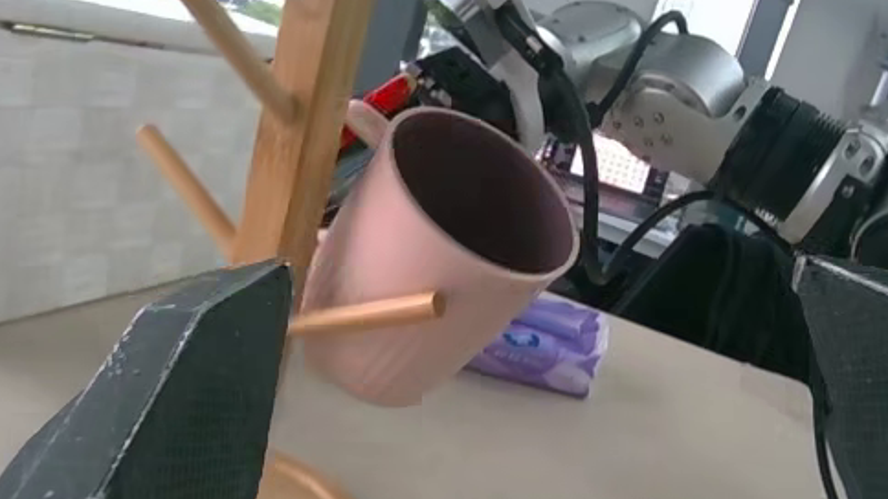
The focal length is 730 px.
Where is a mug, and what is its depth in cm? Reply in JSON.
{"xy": [424, 254], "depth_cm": 22.7}
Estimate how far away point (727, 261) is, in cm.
100.3
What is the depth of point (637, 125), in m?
0.37
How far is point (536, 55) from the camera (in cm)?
30.8
